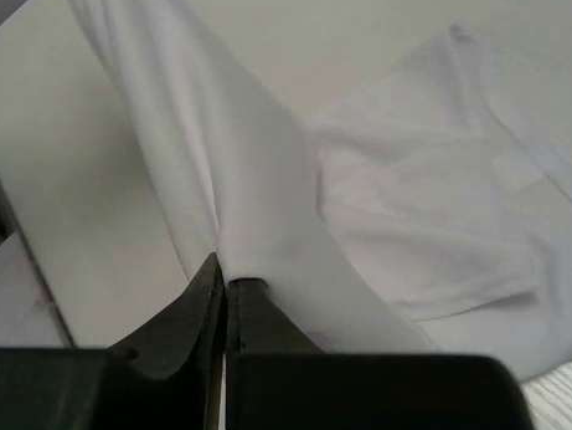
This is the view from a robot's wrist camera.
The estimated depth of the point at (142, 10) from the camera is 10.5in.
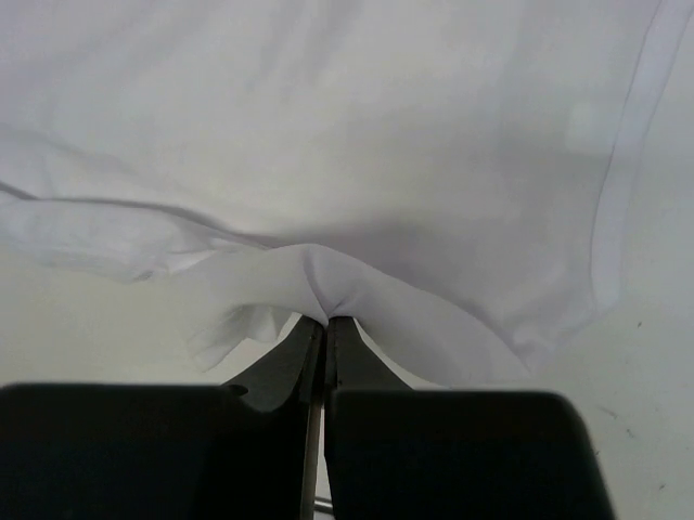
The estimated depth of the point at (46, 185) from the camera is 10.9in.
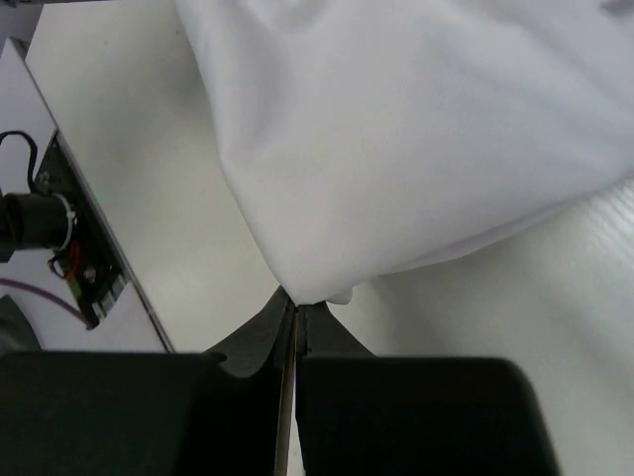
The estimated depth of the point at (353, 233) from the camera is 6.2in.
